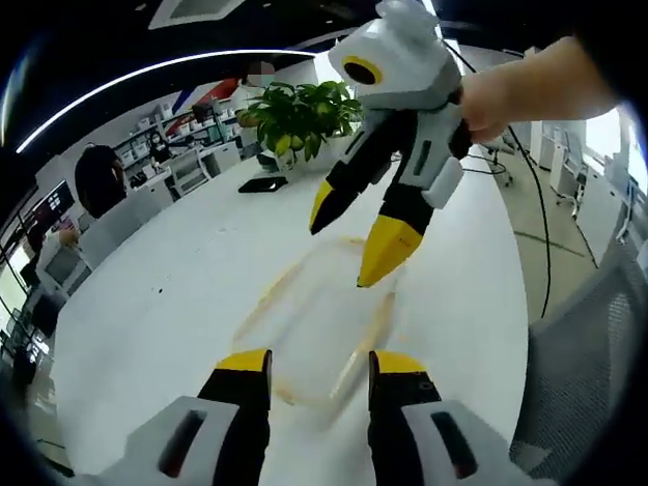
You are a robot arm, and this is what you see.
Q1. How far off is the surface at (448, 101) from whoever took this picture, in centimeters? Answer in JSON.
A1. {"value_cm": 9.9}

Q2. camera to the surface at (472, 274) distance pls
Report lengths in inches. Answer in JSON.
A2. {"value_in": 10.2}

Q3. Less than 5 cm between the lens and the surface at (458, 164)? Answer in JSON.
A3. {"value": false}

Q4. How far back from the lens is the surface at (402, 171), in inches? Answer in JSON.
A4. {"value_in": 5.0}

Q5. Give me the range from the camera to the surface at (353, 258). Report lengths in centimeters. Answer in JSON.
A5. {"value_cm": 33.1}

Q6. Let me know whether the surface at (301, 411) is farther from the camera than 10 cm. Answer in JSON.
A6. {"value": true}

